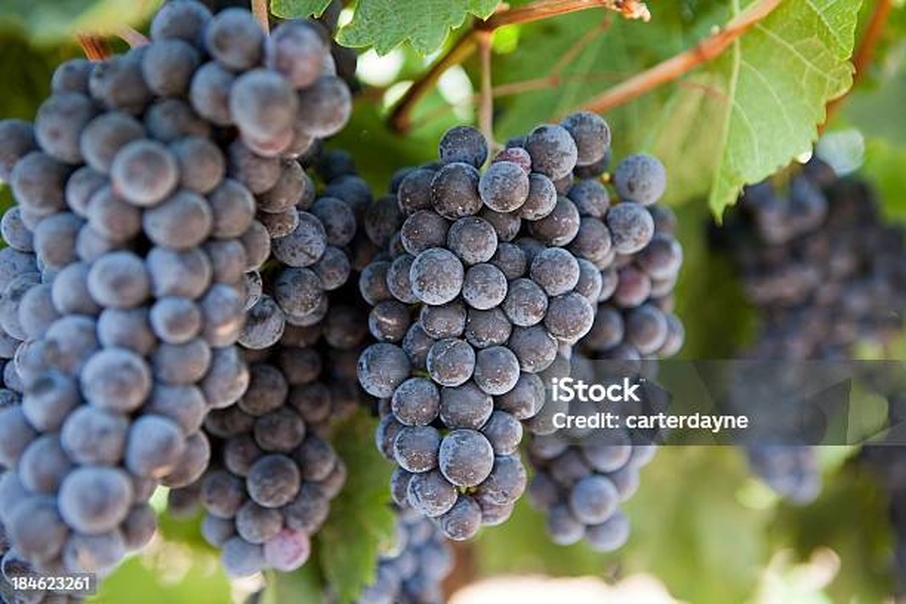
the hanging grape bunch at (483, 308) z distance from camera - 357 mm
the grape cluster at (289, 396) size along longest axis - 122 mm
approx. length of the hanging grape bunch at (483, 308) - 103 mm
the single round grape at (95, 499) aperture needed - 14 mm
breadth of the grape stem at (486, 89) - 3 mm
the single round grape at (95, 499) depth (from camera) - 298 mm
measured depth of the grape cluster at (289, 396) - 400 mm
